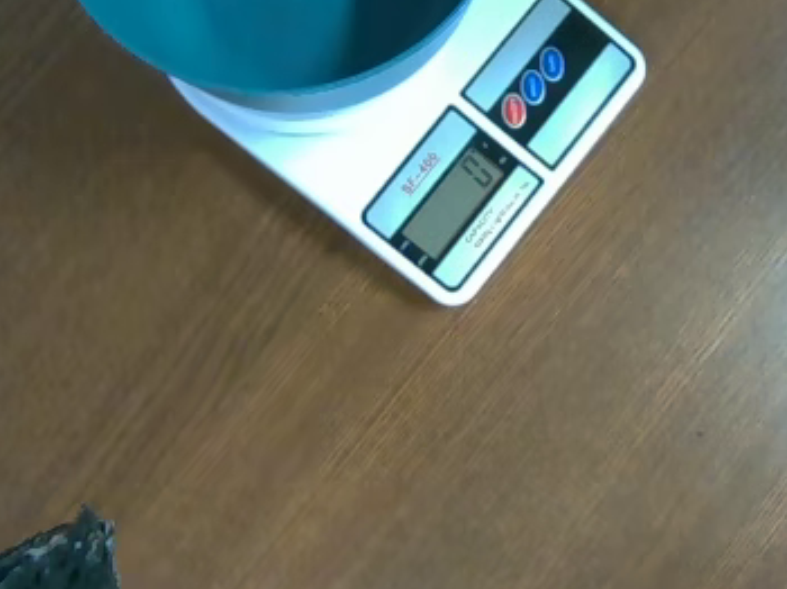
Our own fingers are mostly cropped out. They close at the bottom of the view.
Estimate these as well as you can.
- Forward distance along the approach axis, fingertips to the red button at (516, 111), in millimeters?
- Looks like 272 mm.
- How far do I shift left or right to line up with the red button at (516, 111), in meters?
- My estimate is 0.024 m right.
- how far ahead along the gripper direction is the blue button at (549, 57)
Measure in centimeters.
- The blue button at (549, 57) is 28.6 cm ahead.
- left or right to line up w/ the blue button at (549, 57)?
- Right, as far as I can tell.
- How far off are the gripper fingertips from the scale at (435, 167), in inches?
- That's about 10.1 in.
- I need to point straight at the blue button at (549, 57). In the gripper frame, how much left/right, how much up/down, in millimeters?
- Move 40 mm right and 30 mm up.
